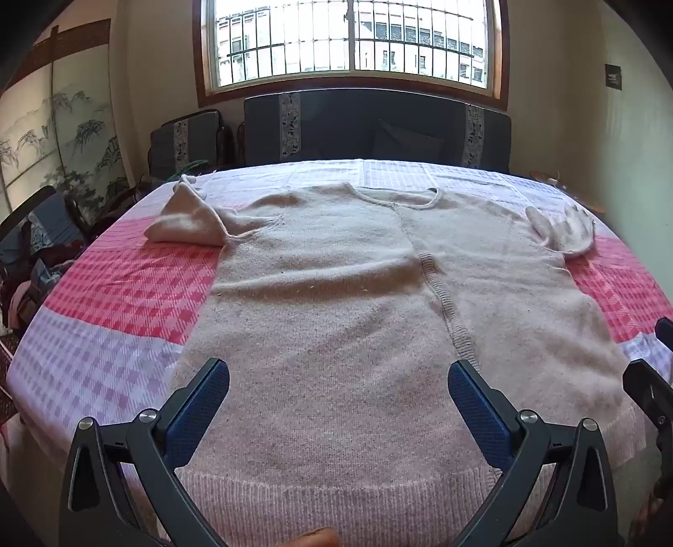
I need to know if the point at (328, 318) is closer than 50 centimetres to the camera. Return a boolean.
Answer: True
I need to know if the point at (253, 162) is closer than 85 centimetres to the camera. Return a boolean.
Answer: False
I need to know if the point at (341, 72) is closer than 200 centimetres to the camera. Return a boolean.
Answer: True
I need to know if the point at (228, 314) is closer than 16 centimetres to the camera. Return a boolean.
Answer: False
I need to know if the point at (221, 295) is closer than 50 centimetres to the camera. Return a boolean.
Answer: True
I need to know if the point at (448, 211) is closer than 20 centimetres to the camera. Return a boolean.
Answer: False
